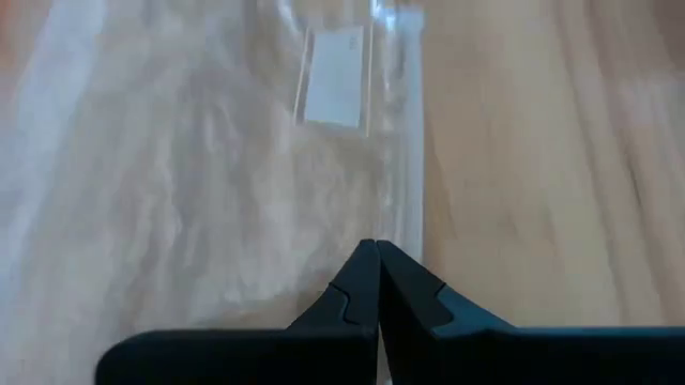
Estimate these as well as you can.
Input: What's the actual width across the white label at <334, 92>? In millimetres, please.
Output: 20 mm.
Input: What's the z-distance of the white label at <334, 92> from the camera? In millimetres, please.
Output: 132 mm.
